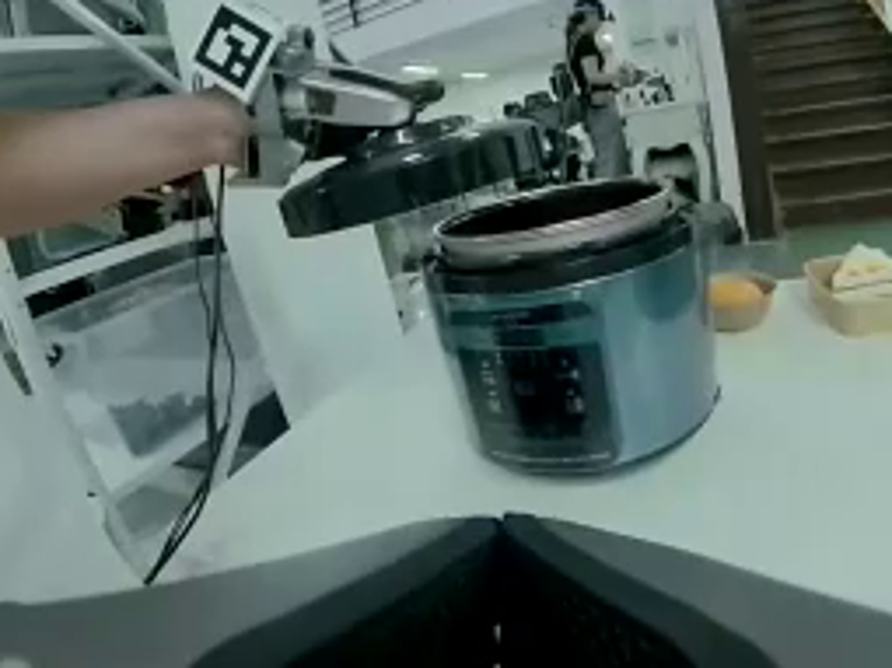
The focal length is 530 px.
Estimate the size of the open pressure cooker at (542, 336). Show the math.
Actual size ≈ 21.0 cm
Endpoints: (448, 355), (708, 303)
Apparent size = √((708 - 448)² + (355 - 303)²) = 265 px
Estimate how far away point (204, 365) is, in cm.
107.6
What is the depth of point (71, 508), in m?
0.682
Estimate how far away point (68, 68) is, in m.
0.913
